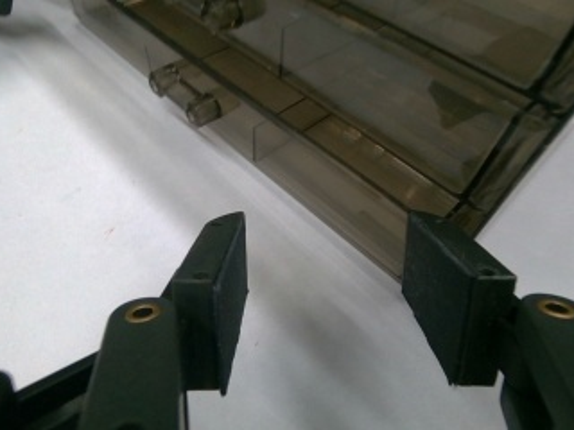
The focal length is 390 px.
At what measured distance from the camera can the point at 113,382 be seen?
0.166 feet

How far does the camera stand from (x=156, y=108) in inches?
7.07

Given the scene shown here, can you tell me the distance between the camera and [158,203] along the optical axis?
14.8 cm

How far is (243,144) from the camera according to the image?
0.528 feet

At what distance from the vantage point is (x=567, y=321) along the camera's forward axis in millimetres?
59

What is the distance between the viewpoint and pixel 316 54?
0.12 metres

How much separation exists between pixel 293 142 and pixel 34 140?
109mm

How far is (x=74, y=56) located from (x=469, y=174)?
0.20 m

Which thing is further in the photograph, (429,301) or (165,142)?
(165,142)

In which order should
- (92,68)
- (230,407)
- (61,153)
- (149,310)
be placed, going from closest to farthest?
(149,310) → (230,407) → (61,153) → (92,68)

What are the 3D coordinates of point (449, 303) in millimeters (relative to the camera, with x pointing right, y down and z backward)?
(31, 17, -74)

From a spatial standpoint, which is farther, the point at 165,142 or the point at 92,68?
the point at 92,68

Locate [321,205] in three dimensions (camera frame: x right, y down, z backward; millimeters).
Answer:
(14, -4, -151)

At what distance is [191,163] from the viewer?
160mm

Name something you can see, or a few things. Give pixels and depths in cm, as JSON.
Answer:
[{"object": "box", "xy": [381, 115], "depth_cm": 11.0}]

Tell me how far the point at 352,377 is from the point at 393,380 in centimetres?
1.2

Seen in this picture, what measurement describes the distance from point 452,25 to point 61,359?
5.26 inches

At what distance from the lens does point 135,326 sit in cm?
6.1
